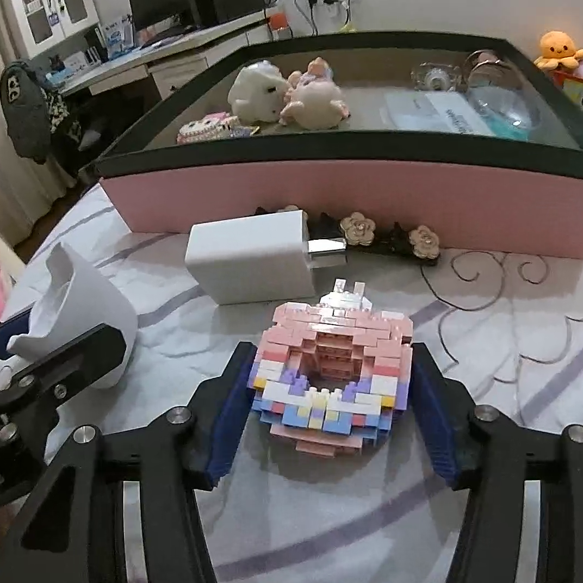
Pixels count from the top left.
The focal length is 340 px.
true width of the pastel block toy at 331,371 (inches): 1.9
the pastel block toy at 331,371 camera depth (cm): 11.1
